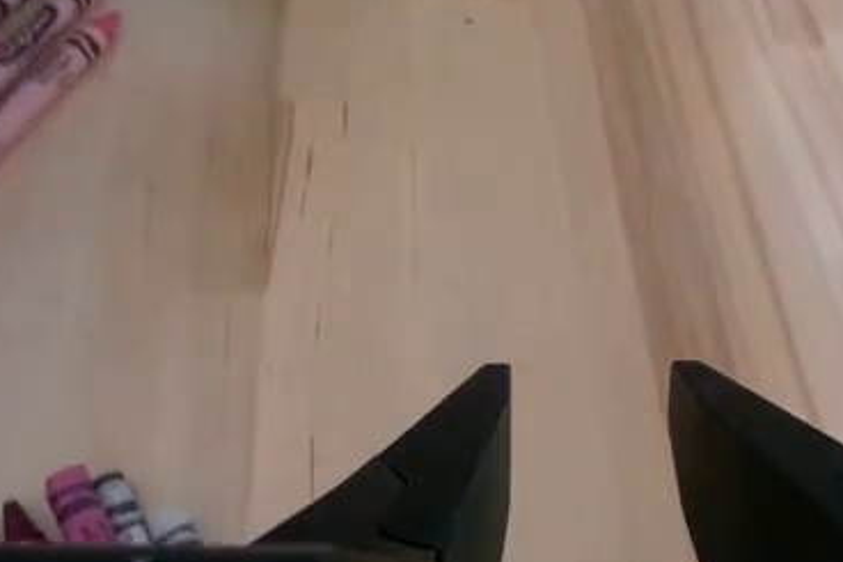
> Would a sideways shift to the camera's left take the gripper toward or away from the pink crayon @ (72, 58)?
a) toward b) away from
a
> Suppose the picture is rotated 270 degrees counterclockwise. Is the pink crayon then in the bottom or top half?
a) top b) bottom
a
